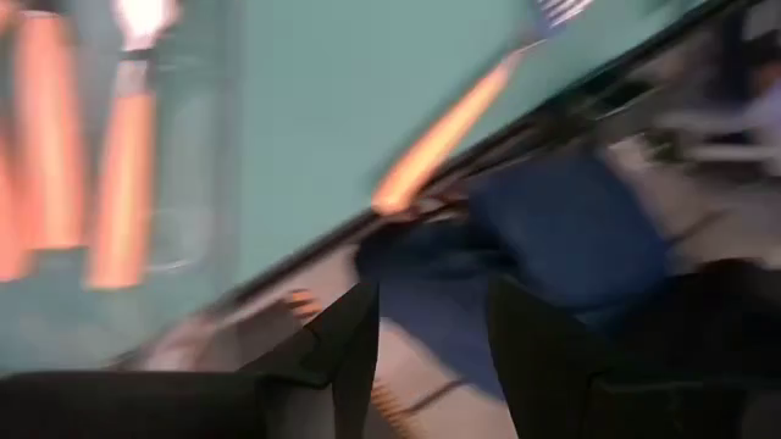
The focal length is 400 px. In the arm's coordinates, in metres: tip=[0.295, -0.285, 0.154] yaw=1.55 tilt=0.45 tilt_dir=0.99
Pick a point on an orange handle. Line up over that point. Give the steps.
Orange handle: pixel (50, 126)
Spot straight below the gripper: (310, 121)
Error right in the image ≈ -0.120 m
Error up in the image ≈ 0.017 m
Image right, in the arm's axes = (cos(yaw), sin(yaw)) = (cos(1.55), sin(1.55)) = (0.021, 1.000)
Image up, in the arm's axes = (-sin(yaw), cos(yaw)) = (-1.000, 0.021)
Move = error right * image right + error up * image up = -0.120 * (0.021, 1.000) + 0.017 * (-1.000, 0.021) = (-0.020, -0.120) m
New position = tip + move = (0.295, -0.285) + (-0.020, -0.120) = (0.275, -0.405) m
Length of the move = sqrt((-0.020)^2 + (-0.120)^2) = 0.122 m
Lined up before the move (within 0.02 m)? 0.122 >= 0.02, so no
